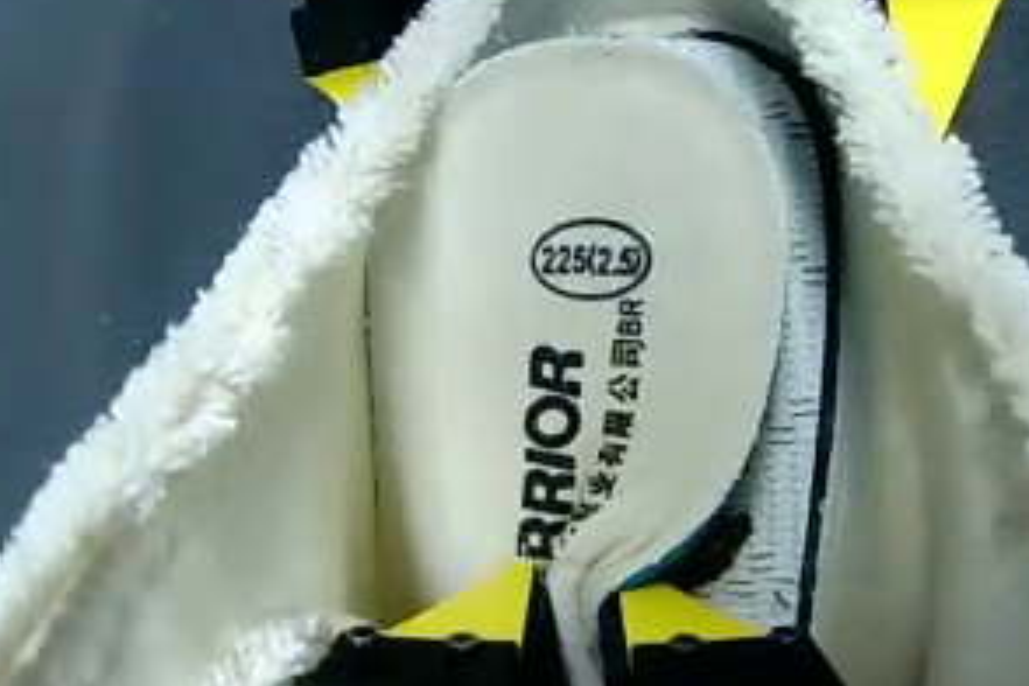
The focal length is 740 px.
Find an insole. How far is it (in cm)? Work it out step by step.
Position in the image: (582, 243)
Edge pixels: (569, 39), (591, 560)
Size in pixels = √((591 − 569)² + (560 − 39)²) = 521 px
True size ≈ 6.7 cm
Depth = focal length × true size ÷ size in pixels = 740 × 6.7 ÷ 521 = 9.5 cm
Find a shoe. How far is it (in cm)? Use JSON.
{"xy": [628, 309], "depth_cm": 9.2}
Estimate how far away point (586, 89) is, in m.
0.092
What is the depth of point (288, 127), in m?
0.149
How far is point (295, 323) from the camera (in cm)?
8.2
